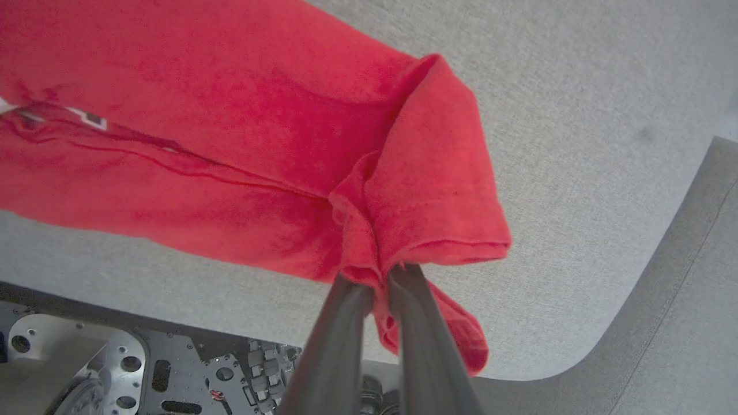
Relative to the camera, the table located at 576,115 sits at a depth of 19.7 centimeters.
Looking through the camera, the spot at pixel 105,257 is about 16.8 centimeters away.
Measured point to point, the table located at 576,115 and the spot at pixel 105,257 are 32.1 centimeters apart.
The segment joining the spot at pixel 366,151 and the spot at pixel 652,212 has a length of 26.4 centimeters.
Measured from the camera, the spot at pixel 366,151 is 16.2 centimeters away.
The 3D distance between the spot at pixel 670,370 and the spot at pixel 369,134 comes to 46.2 centimeters.
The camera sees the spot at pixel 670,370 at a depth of 32.5 centimeters.
